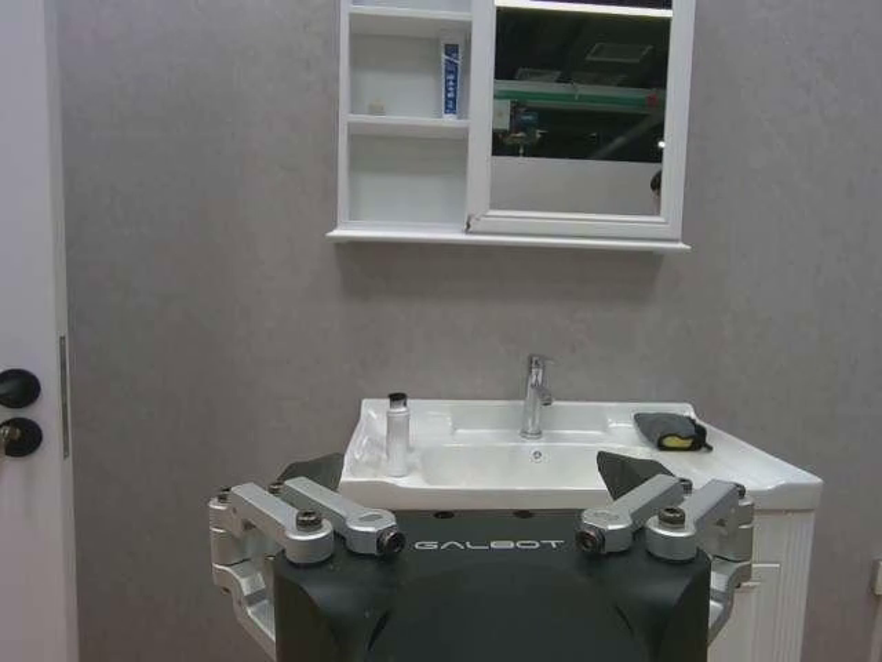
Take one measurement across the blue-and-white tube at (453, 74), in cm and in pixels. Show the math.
Real span ≈ 17.5 cm
Edge pixels: (453, 33), (453, 117)
Span in pixels = 117 − 33 = 84 px
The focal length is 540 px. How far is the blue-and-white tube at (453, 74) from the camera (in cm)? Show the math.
Depth = focal length × real span ÷ span in pixels = 540 × 17.5 ÷ 84 = 112.5 cm
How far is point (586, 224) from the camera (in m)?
1.17
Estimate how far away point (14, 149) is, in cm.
66.7
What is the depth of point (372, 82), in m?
1.21
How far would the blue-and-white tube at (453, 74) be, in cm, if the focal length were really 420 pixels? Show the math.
Depth = focal length × real span ÷ span in pixels = 420 × 17.5 ÷ 84 = 87.5 cm
